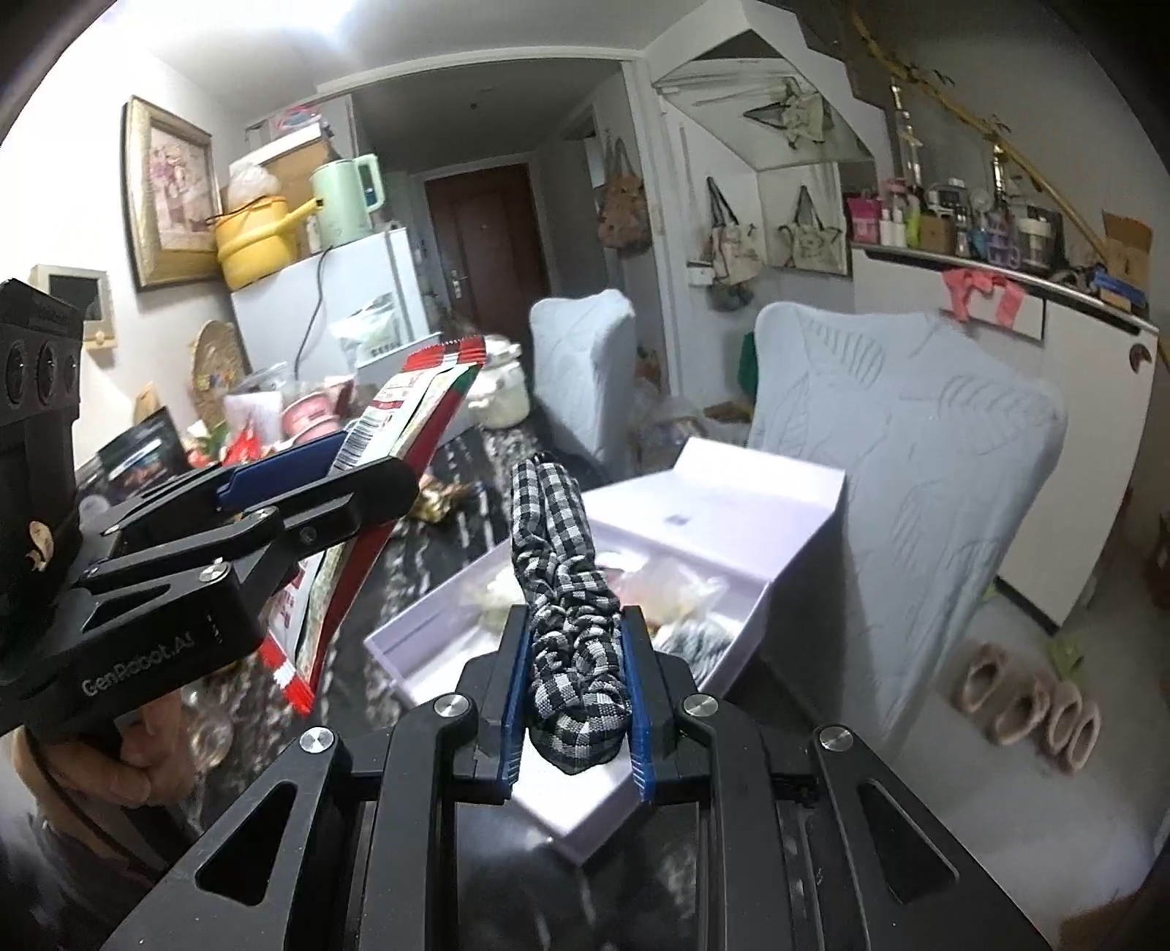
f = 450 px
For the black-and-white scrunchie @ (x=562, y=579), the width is 2 centimetres.
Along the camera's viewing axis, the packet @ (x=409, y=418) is 14 centimetres out.
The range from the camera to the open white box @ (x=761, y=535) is 37 centimetres.
